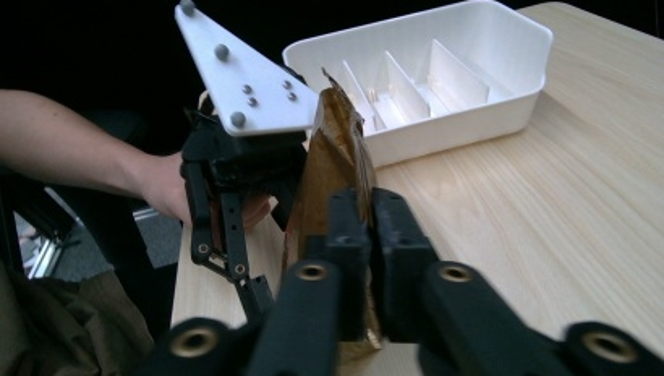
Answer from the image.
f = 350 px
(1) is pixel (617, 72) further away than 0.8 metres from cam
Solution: No
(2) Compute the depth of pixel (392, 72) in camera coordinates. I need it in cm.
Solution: 40.0 centimetres
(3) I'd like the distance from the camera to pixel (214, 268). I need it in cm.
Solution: 19.7 centimetres
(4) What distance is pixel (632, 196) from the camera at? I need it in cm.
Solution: 28.3 centimetres
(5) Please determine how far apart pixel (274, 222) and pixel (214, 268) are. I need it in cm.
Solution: 13.0 centimetres
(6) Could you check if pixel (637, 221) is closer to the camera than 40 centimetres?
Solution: Yes
